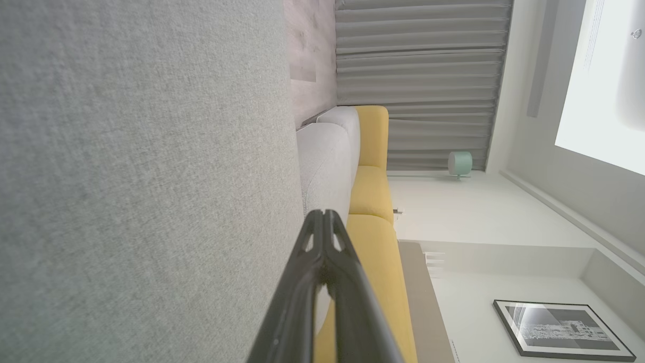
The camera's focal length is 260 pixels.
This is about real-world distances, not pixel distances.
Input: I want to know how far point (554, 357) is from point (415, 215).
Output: 1.37 m
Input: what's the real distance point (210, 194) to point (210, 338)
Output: 0.10 m
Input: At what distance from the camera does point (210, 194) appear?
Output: 0.17 m
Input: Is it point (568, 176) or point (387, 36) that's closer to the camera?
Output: point (568, 176)
